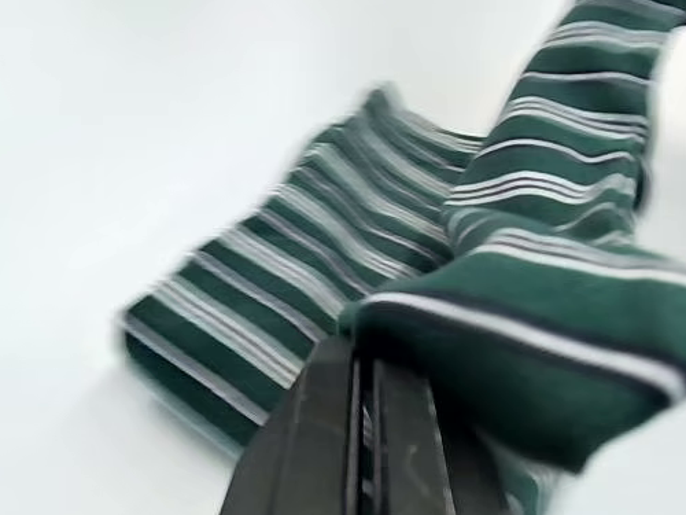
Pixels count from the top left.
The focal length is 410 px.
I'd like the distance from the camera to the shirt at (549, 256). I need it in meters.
0.08 m
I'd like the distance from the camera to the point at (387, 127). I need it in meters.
0.28 m
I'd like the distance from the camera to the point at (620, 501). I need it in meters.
0.15 m
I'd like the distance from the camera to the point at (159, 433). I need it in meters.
0.15 m
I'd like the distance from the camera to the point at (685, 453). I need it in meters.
0.16 m
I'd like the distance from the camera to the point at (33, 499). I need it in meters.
0.13 m
